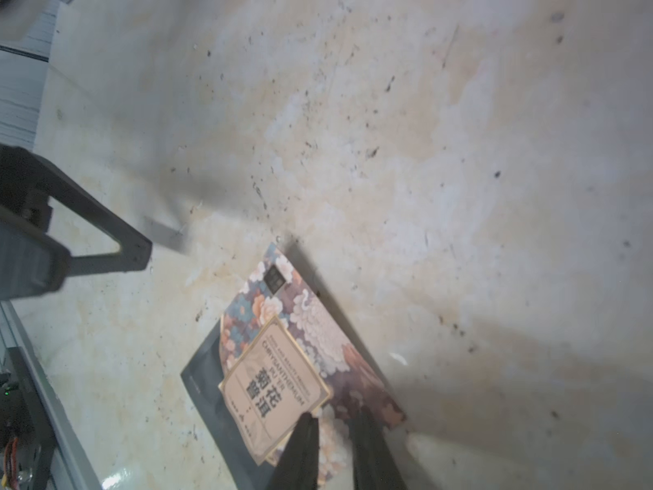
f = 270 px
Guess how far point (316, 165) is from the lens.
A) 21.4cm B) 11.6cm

B

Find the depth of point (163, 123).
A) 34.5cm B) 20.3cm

B

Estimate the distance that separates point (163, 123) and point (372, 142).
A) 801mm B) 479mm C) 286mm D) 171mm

D

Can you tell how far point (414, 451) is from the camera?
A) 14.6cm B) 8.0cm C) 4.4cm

B

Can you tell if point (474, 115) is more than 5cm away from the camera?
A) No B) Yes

B

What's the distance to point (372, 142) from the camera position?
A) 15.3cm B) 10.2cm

B

